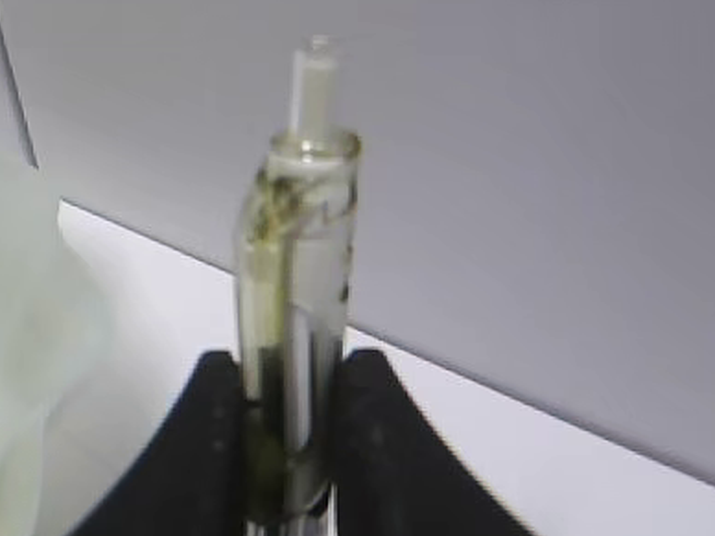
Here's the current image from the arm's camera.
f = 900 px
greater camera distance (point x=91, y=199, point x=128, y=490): point x=91, y=199
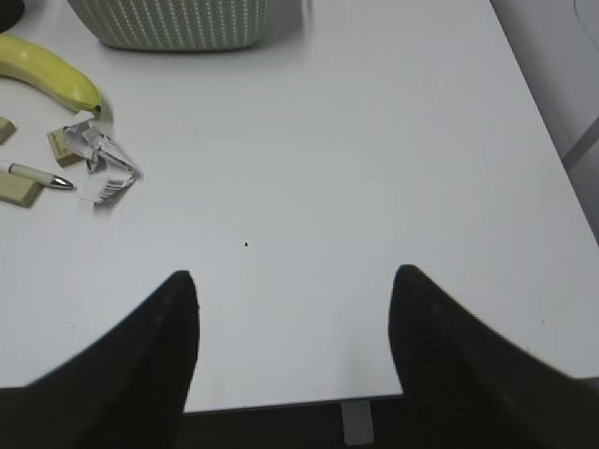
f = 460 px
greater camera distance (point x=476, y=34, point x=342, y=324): point x=476, y=34
